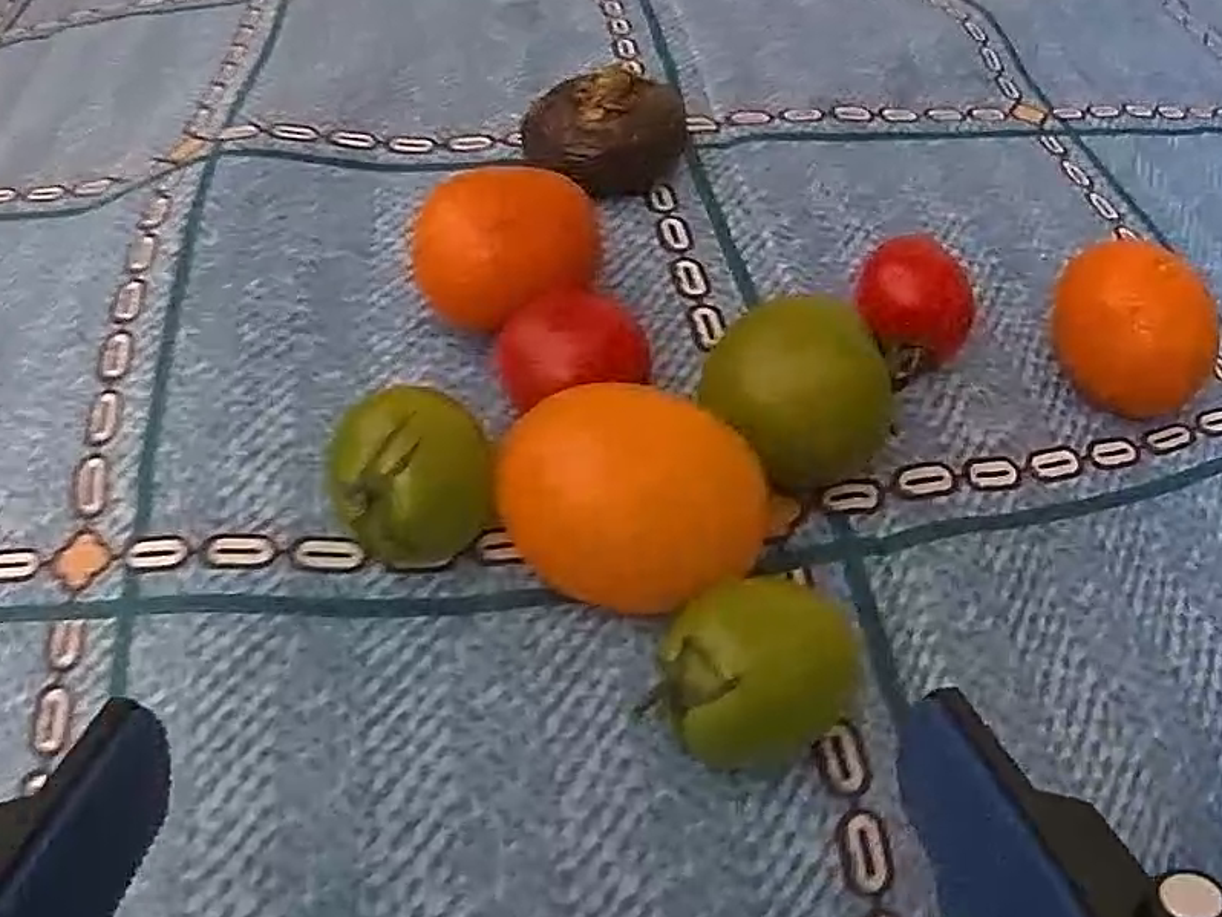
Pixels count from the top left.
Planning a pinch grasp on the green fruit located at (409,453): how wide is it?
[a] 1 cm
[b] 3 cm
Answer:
b
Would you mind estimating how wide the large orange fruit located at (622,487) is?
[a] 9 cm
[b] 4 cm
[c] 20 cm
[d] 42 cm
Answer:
b
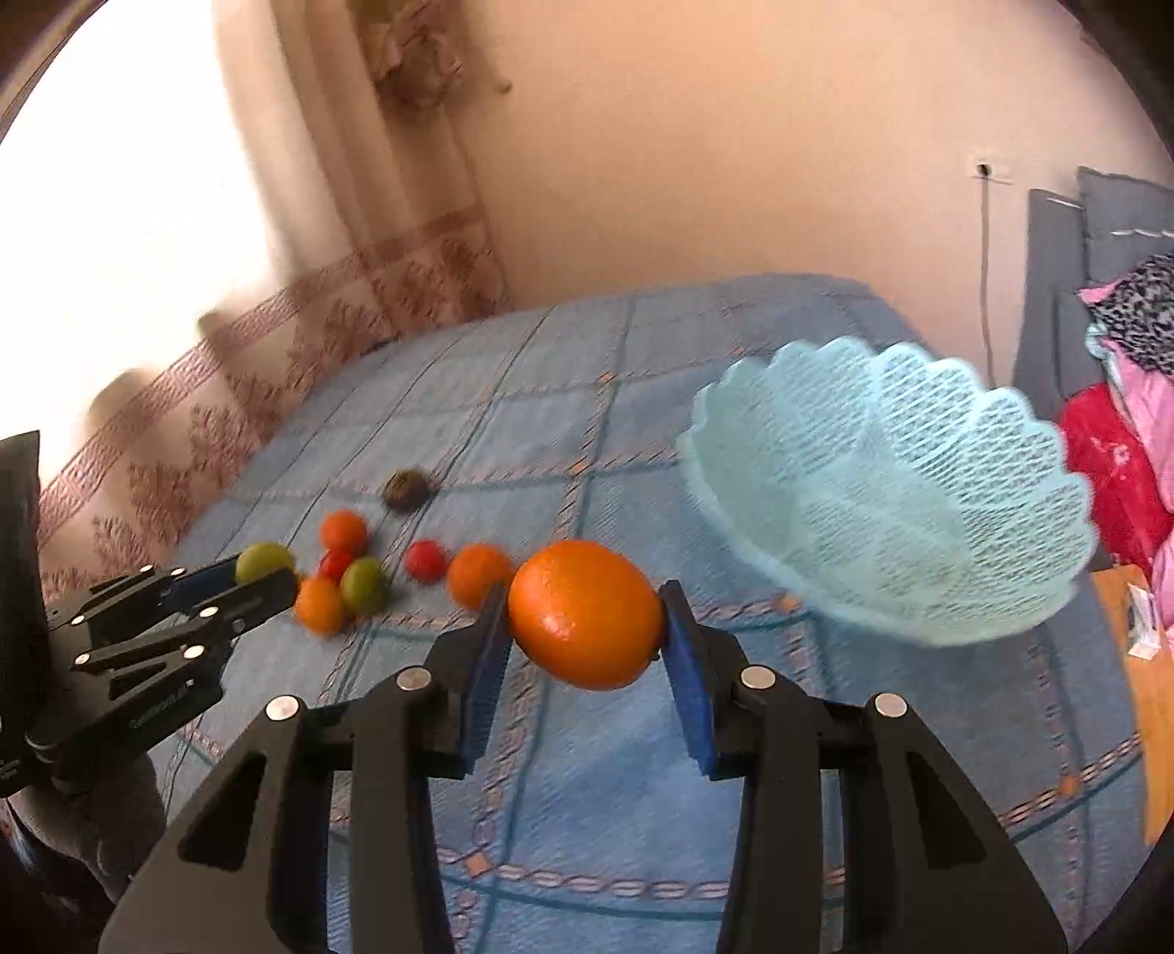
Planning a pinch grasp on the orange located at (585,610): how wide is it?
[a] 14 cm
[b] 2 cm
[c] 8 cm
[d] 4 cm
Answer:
d
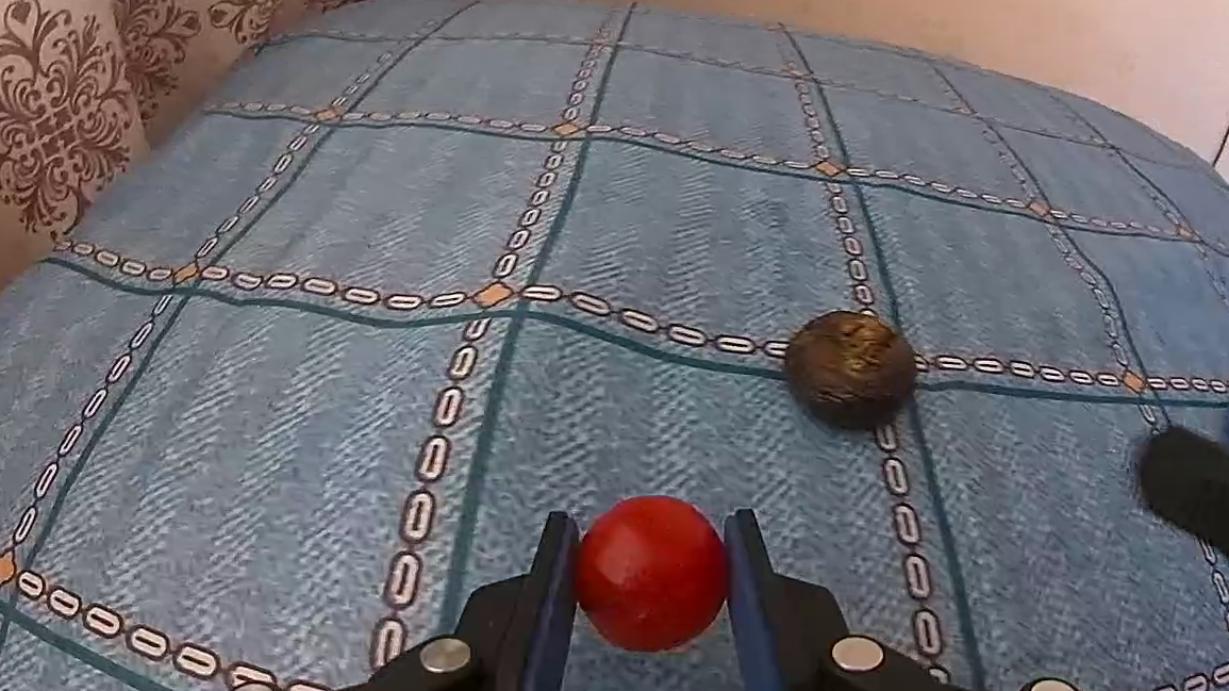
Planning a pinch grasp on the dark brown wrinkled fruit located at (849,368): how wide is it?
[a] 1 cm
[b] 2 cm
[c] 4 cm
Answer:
c
